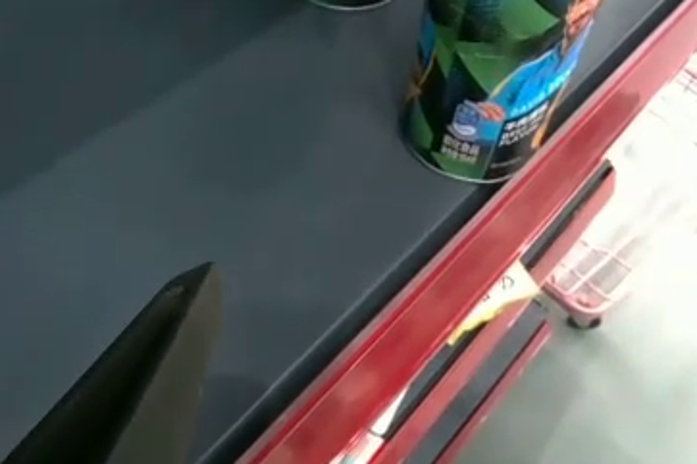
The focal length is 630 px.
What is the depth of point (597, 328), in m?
1.381
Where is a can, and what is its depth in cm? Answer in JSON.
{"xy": [511, 8], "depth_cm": 21.2}
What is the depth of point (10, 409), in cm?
21.3
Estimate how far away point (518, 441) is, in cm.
123.8
